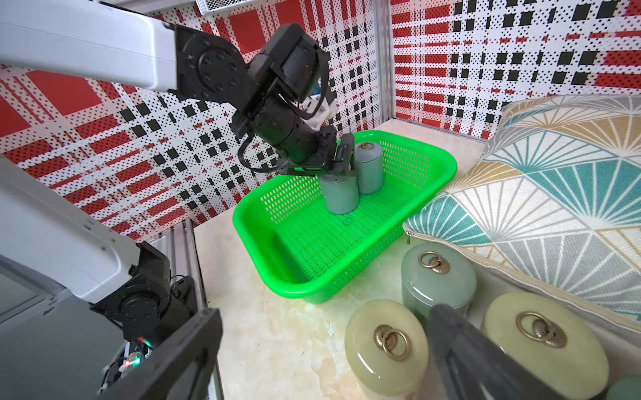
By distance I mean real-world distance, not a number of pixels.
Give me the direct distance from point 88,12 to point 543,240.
About 44.8 centimetres apart.
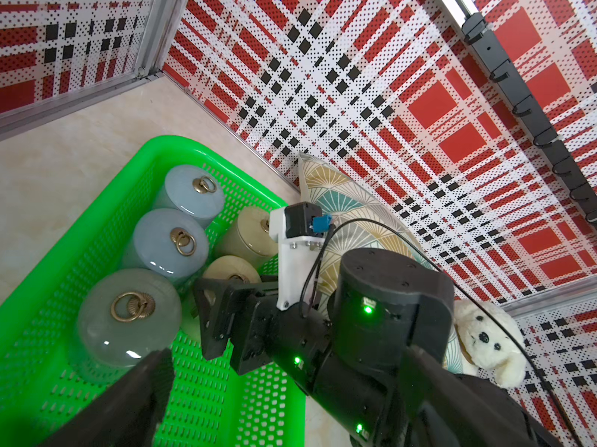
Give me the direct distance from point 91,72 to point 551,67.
About 83.8 centimetres apart.
